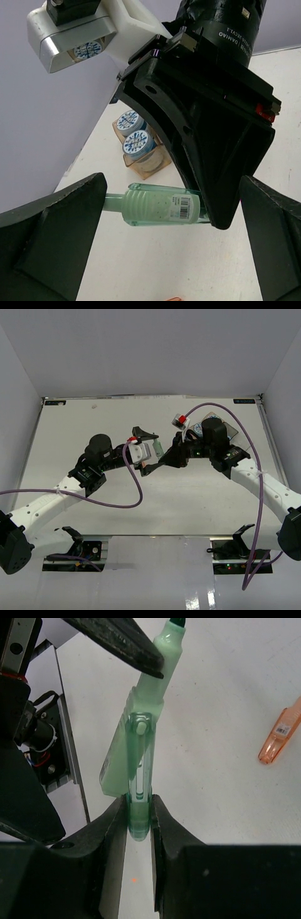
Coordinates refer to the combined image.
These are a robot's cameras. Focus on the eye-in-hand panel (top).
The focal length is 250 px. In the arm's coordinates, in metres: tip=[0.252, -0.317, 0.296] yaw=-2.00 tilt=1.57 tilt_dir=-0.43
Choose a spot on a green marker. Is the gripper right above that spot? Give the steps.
Green marker: at (160, 205)
Where the gripper would land: (254, 279)
Gap right in the image ≈ -0.010 m
Gap up in the image ≈ -0.012 m (as if seen from straight overhead; perspective puts the point's pixel above the landing spot)
Image right, in the arm's axes = (cos(yaw), sin(yaw)) = (cos(-2.00), sin(-2.00)) = (-0.416, -0.909)
Image up, in the arm's axes = (-sin(yaw), cos(yaw)) = (0.909, -0.416)
Move = gap right × image right + gap up × image up = -0.010 × (-0.416, -0.909) + (-0.012) × (0.909, -0.416) = (-0.007, 0.014) m
New position = tip + move = (0.252, -0.317) + (-0.007, 0.014) = (0.245, -0.303) m
Length of the move = √((-0.007)² + 0.014²) = 0.016 m
Lined up (within 0.02 m)? 0.016 < 0.02, so yes
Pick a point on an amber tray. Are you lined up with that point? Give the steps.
Amber tray: at (129, 163)
Where the gripper would land: (254, 279)
Gap right in the image ≈ -0.195 m
Gap up in the image ≈ 0.214 m
Image right, in the arm's axes = (cos(yaw), sin(yaw)) = (cos(-2.00), sin(-2.00)) = (-0.416, -0.909)
Image up, in the arm's axes = (-sin(yaw), cos(yaw)) = (0.909, -0.416)
Move = gap right × image right + gap up × image up = -0.195 × (-0.416, -0.909) + 0.214 × (0.909, -0.416) = (0.276, 0.088) m
New position = tip + move = (0.252, -0.317) + (0.276, 0.088) = (0.528, -0.229) m
Length of the move = √(0.276² + 0.088²) = 0.290 m
Lined up (within 0.02 m)? 0.290 ≥ 0.02, so no
